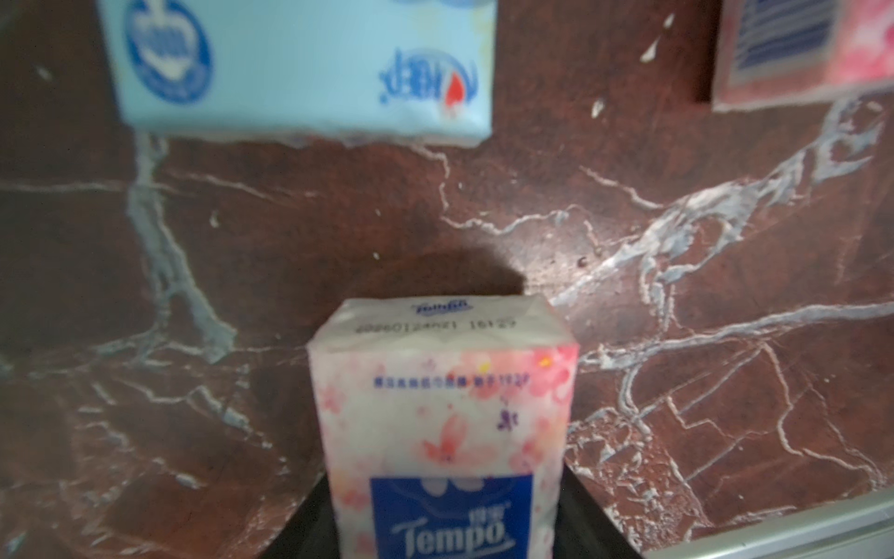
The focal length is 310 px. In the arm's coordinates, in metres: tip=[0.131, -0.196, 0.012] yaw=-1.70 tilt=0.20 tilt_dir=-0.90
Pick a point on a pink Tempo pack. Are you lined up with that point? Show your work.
Pink Tempo pack: pixel (445, 377)
Going straight down, the gripper lands at: (444, 444)
Offset right in the image ≈ -0.004 m
Offset up in the image ≈ 0.044 m
Image right, in the arm's axes = (cos(yaw), sin(yaw)) = (cos(-1.70), sin(-1.70)) = (-0.129, -0.992)
Image up, in the arm's axes = (-sin(yaw), cos(yaw)) = (0.992, -0.129)
Move = offset right × image right + offset up × image up = -0.004 × (-0.129, -0.992) + 0.044 × (0.992, -0.129) = (0.044, -0.002) m
Target = tip + move = (0.131, -0.196) + (0.044, -0.002) = (0.175, -0.198) m
Length of the move = √(0.044² + (-0.002)²) = 0.044 m
Lined up (within 0.02 m)? 0.044 ≥ 0.02, so no
